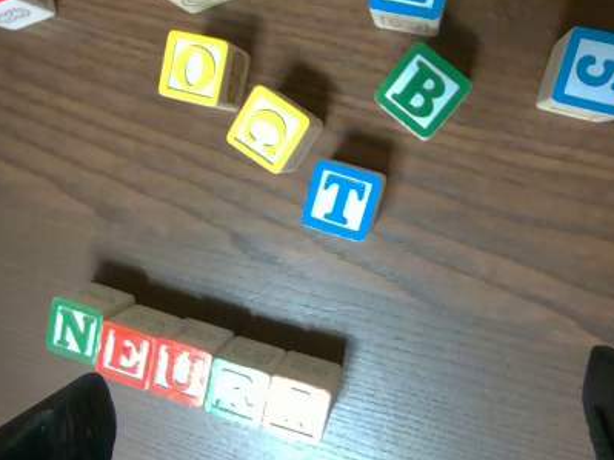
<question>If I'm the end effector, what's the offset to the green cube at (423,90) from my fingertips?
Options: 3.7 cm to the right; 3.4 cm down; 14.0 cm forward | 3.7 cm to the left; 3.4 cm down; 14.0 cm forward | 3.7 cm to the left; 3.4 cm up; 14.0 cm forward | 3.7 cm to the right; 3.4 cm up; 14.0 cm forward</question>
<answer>3.7 cm to the right; 3.4 cm up; 14.0 cm forward</answer>
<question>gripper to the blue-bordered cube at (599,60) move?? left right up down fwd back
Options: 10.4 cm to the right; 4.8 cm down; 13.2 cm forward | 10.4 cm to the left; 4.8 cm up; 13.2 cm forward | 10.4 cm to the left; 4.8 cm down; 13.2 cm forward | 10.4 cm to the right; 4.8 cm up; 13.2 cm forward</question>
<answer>10.4 cm to the right; 4.8 cm up; 13.2 cm forward</answer>
